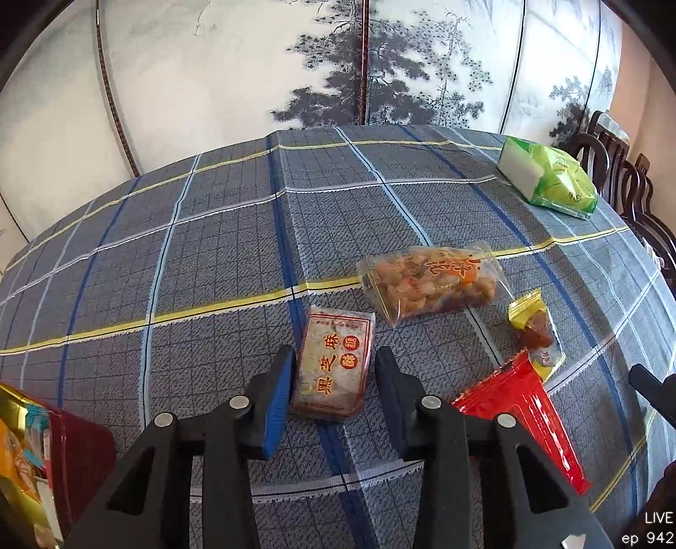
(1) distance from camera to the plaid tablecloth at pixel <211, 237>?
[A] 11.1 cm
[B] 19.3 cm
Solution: [B] 19.3 cm
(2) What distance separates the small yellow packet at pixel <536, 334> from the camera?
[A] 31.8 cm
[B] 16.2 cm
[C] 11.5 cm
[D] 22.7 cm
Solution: [C] 11.5 cm
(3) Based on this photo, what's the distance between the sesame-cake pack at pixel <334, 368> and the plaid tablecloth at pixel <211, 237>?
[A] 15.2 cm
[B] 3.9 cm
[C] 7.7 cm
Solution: [A] 15.2 cm
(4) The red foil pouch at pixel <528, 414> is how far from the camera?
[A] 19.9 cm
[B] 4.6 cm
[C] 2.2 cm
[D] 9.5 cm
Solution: [D] 9.5 cm
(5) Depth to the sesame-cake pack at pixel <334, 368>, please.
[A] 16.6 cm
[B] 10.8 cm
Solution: [B] 10.8 cm
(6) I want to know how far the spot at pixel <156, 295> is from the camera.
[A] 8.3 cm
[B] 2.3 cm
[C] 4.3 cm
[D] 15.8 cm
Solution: [D] 15.8 cm
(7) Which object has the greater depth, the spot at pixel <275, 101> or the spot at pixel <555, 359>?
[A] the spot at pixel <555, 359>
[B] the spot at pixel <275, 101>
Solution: [B] the spot at pixel <275, 101>
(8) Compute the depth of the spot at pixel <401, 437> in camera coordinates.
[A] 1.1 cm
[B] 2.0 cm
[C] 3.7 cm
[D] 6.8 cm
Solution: [D] 6.8 cm
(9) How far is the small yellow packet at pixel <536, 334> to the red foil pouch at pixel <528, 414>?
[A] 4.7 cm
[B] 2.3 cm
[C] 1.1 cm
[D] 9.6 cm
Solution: [A] 4.7 cm
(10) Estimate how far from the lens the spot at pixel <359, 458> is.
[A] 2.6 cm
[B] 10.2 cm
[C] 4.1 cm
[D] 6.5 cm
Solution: [B] 10.2 cm
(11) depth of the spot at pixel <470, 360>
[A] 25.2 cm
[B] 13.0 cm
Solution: [B] 13.0 cm
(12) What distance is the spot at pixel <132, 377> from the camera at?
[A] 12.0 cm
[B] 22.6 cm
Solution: [A] 12.0 cm
